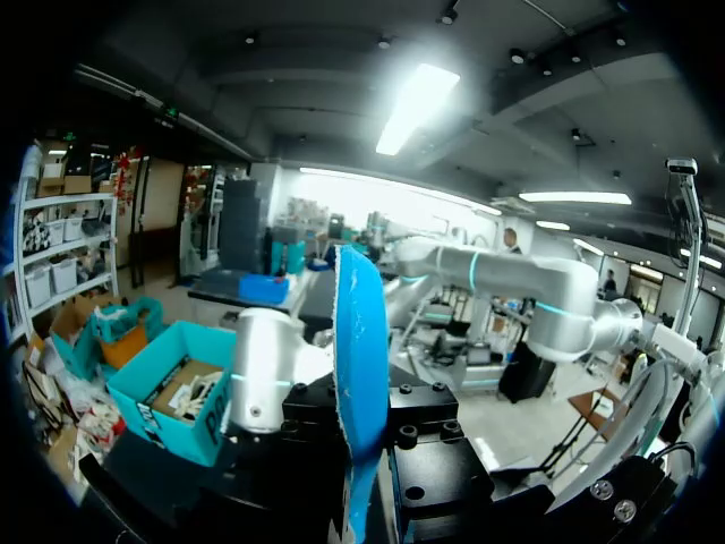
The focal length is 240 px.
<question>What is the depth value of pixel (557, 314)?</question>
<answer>It's roughly 31.1 centimetres from the lens.</answer>
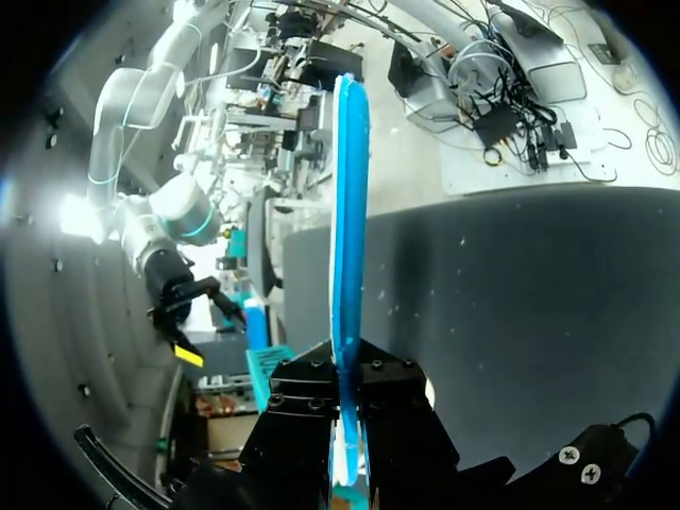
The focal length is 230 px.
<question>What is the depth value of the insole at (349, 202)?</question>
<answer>It's roughly 6.9 centimetres from the lens.</answer>
